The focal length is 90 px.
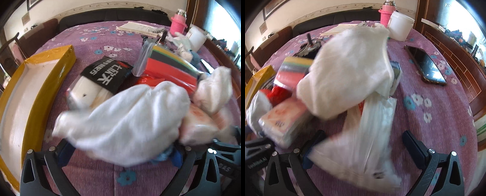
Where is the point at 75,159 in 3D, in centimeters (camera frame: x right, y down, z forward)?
(-5.7, 7.3, 9.1)

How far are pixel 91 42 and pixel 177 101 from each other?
11.34 inches

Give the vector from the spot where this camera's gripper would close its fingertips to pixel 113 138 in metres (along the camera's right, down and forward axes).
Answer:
(-0.004, -0.010, -0.073)

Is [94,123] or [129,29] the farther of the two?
[129,29]

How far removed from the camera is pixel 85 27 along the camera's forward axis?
0.39 metres

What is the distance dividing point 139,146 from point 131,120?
0.065 ft

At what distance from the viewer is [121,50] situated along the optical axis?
212 mm

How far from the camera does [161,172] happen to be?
0.08 metres

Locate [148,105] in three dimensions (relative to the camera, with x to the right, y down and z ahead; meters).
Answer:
(0.020, 0.003, 0.065)

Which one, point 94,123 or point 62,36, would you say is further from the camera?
point 62,36

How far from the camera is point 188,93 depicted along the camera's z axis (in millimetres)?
104

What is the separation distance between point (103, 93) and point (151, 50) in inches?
3.44

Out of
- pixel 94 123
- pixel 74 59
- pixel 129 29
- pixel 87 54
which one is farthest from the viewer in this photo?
pixel 129 29

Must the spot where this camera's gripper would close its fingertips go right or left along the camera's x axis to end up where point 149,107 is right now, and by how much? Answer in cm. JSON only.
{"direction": "right", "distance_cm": 2.1}

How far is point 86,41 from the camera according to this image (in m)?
0.25

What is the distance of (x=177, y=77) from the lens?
10.1cm

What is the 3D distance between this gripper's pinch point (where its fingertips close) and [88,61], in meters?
0.16

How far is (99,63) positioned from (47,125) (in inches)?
4.91

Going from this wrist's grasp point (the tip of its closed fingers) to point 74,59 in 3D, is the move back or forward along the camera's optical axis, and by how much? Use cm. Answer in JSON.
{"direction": "forward", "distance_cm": 5.1}

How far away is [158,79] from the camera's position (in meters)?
0.10

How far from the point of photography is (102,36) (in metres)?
0.27

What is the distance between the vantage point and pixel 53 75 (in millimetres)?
120

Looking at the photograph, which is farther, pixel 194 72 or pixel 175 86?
pixel 194 72

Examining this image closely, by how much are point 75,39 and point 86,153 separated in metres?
0.38

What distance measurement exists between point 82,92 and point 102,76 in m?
0.03

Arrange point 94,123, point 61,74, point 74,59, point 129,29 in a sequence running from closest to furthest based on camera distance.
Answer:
1. point 94,123
2. point 61,74
3. point 74,59
4. point 129,29

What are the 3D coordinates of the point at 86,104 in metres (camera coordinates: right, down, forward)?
(-0.035, 0.004, 0.093)
